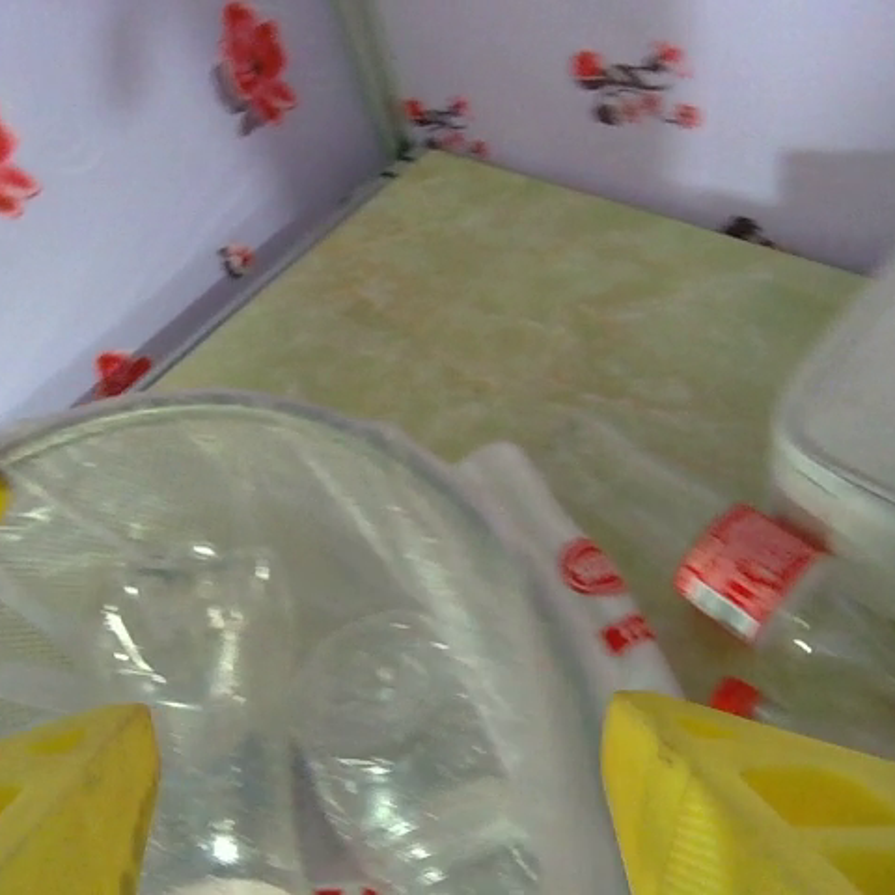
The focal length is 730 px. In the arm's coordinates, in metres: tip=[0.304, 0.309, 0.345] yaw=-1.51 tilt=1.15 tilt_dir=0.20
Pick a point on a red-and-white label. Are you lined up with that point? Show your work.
Red-and-white label: at (739, 573)
Spot straight below the gripper: below the image
Gap right in the image ≈ 0.107 m
Gap up in the image ≈ 0.150 m
Image right, in the arm's axes = (cos(yaw), sin(yaw)) = (cos(-1.51), sin(-1.51)) = (0.061, -0.998)
Image up, in the arm's axes = (-sin(yaw), cos(yaw)) = (0.998, 0.061)
Move = gap right × image right + gap up × image up = 0.107 × (0.061, -0.998) + 0.150 × (0.998, 0.061) = (0.156, -0.098) m
Goal = tip + move = (0.304, 0.309) + (0.156, -0.098) = (0.460, 0.211) m
Distance to move = √(0.156² + (-0.098)²) = 0.184 m
Lined up (within 0.02 m)? 0.184 ≥ 0.02, so no
